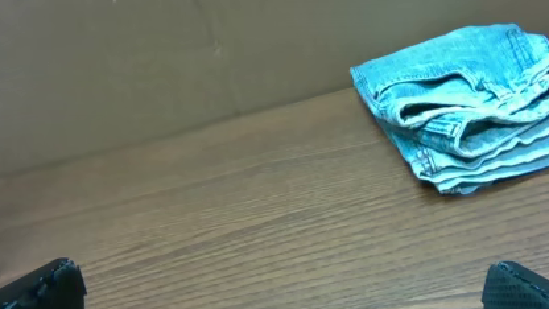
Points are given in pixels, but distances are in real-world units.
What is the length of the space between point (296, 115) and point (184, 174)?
17.4cm

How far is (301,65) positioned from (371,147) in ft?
0.629

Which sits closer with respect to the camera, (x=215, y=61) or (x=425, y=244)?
(x=425, y=244)

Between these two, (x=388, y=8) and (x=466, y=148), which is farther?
(x=388, y=8)

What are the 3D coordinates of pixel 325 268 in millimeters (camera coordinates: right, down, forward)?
(41, 90, 346)

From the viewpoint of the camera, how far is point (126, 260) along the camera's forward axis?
431mm

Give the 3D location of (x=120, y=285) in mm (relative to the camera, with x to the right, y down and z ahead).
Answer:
(-141, 120, 403)

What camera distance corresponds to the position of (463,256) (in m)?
0.314

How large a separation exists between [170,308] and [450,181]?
0.254m

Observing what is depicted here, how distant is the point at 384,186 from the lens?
0.408 metres

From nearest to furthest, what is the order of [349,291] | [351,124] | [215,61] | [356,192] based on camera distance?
[349,291] → [356,192] → [351,124] → [215,61]

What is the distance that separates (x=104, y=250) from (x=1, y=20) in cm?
35.1

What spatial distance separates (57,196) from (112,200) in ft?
0.379

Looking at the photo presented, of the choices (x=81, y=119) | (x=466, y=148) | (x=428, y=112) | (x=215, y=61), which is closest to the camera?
(x=466, y=148)

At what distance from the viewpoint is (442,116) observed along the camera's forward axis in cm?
37.1

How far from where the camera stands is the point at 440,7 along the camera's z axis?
0.561 meters

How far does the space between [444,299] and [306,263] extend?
0.359 feet

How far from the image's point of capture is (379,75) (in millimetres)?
500

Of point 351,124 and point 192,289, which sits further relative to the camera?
point 351,124

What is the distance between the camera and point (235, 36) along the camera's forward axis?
1.902 feet

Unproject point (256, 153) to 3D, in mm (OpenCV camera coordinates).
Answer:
(-22, -2, 538)

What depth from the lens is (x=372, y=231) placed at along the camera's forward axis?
0.364 m

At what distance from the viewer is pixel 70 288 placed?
9.3cm
